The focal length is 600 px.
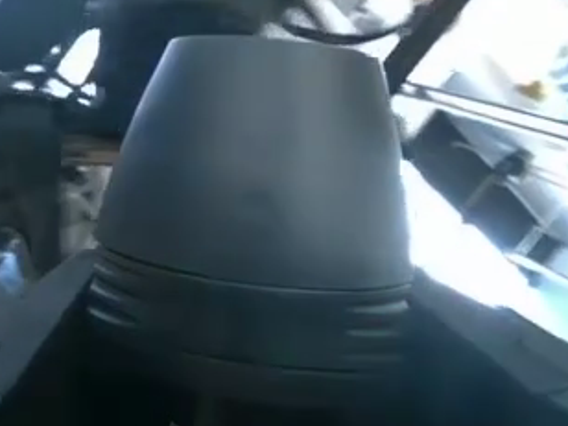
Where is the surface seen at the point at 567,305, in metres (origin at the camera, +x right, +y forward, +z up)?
(2.200, 5.200, -0.716)

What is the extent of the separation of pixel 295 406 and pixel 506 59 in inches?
149.99

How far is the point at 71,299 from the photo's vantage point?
0.079 meters

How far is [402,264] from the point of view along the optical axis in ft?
0.288

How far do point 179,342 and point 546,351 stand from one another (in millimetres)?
43

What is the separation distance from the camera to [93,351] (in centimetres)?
8.4

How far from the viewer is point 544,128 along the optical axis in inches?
128.57

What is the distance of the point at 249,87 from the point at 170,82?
0.013 m

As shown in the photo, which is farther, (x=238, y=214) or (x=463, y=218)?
(x=463, y=218)

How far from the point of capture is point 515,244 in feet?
17.570

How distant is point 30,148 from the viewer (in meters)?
0.187

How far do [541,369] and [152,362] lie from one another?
45 mm

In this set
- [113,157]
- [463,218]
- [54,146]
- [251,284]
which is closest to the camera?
[251,284]

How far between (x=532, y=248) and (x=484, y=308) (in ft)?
18.472

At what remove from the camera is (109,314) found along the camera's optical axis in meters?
0.082

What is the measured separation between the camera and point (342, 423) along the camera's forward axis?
0.266 feet

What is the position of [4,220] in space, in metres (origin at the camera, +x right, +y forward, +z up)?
(-0.101, 0.205, -0.003)

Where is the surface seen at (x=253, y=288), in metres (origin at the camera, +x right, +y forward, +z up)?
(-0.004, 0.078, -0.010)

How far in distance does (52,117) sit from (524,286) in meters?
5.607

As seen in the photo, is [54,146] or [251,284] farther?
[54,146]

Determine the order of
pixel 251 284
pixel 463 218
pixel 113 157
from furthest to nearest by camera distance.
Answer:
1. pixel 463 218
2. pixel 113 157
3. pixel 251 284

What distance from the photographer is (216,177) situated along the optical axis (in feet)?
0.262

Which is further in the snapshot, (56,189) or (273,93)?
(56,189)
